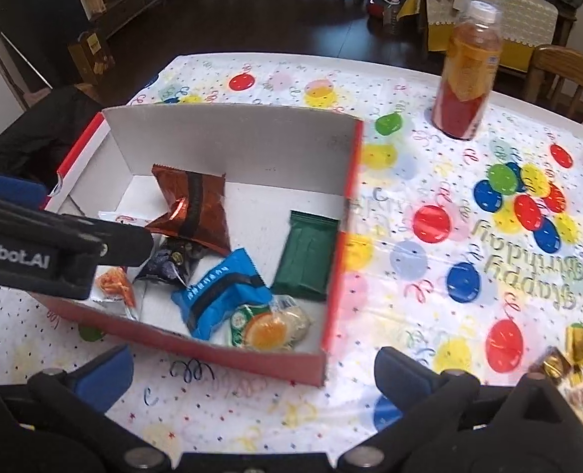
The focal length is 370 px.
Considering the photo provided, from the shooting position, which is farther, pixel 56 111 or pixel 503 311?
pixel 56 111

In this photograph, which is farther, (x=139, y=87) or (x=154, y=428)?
(x=139, y=87)

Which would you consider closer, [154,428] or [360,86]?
[154,428]

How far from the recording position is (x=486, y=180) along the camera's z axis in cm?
41.1

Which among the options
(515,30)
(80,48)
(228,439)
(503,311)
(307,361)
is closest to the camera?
(307,361)

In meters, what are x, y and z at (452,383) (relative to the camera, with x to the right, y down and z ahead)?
(0.041, 0.036, 0.082)

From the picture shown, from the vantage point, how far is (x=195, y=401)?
0.291 meters

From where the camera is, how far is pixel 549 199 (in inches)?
15.51

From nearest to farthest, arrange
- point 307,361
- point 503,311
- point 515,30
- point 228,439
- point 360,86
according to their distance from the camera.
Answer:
point 307,361 < point 228,439 < point 503,311 < point 360,86 < point 515,30

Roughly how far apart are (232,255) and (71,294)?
234 millimetres

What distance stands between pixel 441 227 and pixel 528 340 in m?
0.151

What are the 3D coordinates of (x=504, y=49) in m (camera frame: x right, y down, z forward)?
(1.119, -0.979, 1.531)

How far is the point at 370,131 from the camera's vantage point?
0.463 metres

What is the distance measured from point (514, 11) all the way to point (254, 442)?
2.014 metres

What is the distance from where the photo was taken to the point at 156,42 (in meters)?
2.224

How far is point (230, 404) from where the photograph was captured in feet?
0.949

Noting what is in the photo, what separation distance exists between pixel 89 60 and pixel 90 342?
2206mm

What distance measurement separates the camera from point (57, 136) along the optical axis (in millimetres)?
559

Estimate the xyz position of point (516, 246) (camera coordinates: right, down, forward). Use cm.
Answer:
(24.9, 0.6, 35.8)

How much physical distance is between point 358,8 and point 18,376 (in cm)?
286.8

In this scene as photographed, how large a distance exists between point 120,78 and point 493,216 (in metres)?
2.254

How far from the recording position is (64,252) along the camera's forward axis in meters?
0.102

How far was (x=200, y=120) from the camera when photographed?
1.174 feet
